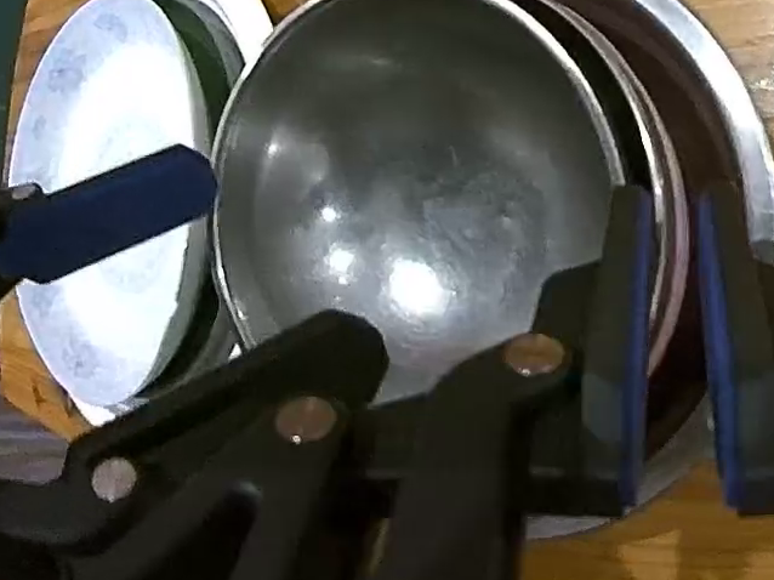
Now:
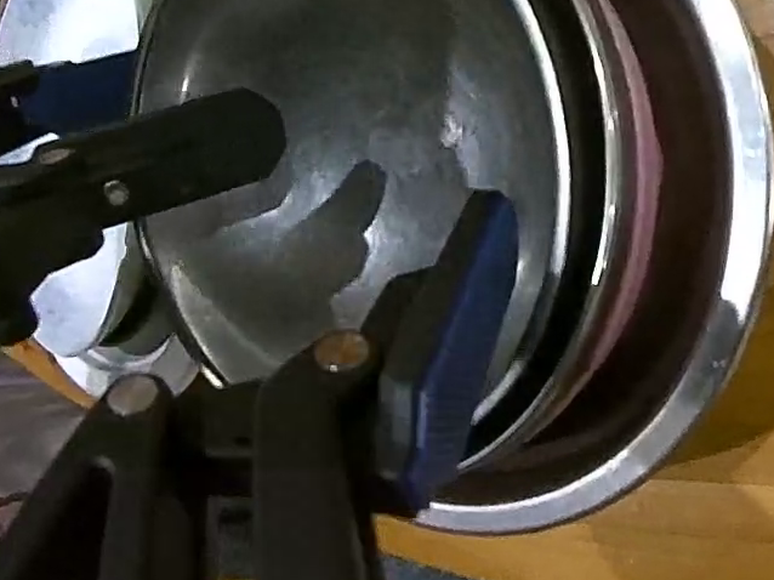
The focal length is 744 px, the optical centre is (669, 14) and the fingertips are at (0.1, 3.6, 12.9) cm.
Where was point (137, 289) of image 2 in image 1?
[180, 344]
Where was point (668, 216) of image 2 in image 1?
[697, 265]
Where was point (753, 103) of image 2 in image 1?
[765, 176]
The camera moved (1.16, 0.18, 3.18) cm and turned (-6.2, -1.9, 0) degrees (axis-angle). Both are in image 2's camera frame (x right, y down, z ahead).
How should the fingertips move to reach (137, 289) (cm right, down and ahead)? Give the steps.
Match in image 1: (180, 344)
Lens distortion: too large to triangulate
Estimated depth ~ 18.7 cm
Right of the camera ~ -17.6 cm
Down from the camera ~ 9.1 cm
From the fingertips = (right, down, depth) - fingertips = (-17.6, 9.1, 18.7) - (0.1, 3.6, 12.9) = (-17.7, 5.5, 5.8) cm
Is that point where the fingertips would close? no
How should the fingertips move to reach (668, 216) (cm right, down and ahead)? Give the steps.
Match in image 1: (697, 265)
Lens distortion: small
Corrected for the turn = (697, 265) rotated by (6.2, 1.9, 0) degrees = (721, 179)
Shift in x = 721 - 668 = 53 px
Pixels from centre = 721 - 669 = 52 px
Depth = (focal length * move right - pixels from centre * move ahead) / shift = (744 * 1.16 - 52 * 3.18) / 53 = (863.04 - 165.36) / 53 = 697.68 / 53 = 13.2 cm
Right of the camera = (x - centre x) * depth / focal length = (668 - 669) * 13.2 / 744 = 0.0 cm
Down from the camera = (y - centre y) * depth / focal length = (216 - 14) * 13.2 / 744 = 3.6 cm
From the fingertips = (right, down, depth) - fingertips = (0.0, 3.6, 13.2) - (0.1, 3.6, 12.9) = (-0.1, 0.0, 0.3) cm
Is that point where the fingertips would close? yes
